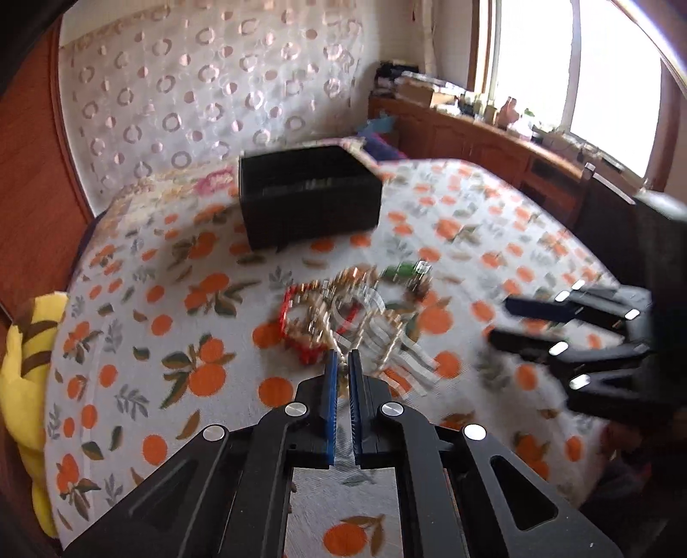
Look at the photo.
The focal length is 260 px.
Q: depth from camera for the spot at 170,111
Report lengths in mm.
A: 1245 mm.
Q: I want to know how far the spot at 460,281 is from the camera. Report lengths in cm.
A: 21.4 cm.
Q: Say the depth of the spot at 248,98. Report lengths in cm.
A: 147.4 cm.
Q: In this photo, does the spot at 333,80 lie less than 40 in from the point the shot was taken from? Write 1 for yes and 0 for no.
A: 0
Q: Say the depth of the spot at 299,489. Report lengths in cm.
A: 10.9 cm.
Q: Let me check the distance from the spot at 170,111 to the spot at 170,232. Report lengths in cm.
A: 187.3 cm.
